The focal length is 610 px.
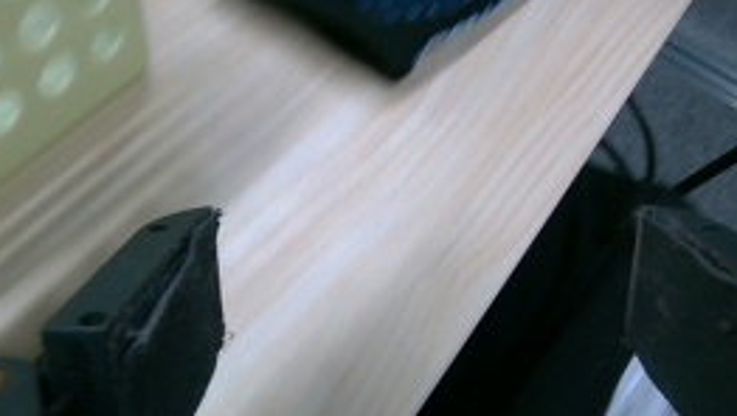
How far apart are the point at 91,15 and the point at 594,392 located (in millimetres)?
214

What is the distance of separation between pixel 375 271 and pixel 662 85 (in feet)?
4.282

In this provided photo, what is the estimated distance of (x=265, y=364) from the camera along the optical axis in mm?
138

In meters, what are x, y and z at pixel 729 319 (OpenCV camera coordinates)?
(0.044, 0.013, 0.073)

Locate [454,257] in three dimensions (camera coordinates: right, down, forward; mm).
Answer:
(22, 13, 159)

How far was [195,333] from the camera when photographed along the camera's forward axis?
88 mm

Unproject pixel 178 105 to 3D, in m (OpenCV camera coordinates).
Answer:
(-0.053, -0.029, 0.170)

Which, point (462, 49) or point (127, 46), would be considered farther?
point (462, 49)

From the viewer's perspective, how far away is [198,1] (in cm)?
19.1

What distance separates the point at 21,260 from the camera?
0.141 meters

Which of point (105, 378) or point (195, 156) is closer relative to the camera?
point (105, 378)

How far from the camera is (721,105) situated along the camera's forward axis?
4.170ft

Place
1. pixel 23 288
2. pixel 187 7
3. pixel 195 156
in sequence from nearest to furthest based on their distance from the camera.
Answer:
pixel 23 288
pixel 195 156
pixel 187 7

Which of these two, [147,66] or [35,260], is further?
[147,66]

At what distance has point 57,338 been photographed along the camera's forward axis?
65 mm

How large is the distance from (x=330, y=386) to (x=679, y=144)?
1.236 meters

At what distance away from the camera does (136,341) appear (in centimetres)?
6.9

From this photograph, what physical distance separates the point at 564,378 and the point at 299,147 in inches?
5.58

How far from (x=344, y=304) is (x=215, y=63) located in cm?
8.3

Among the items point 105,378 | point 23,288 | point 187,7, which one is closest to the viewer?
point 105,378

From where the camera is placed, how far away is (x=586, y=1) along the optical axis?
0.726 ft

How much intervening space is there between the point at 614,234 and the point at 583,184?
3.1 centimetres

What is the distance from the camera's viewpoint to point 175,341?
80 millimetres
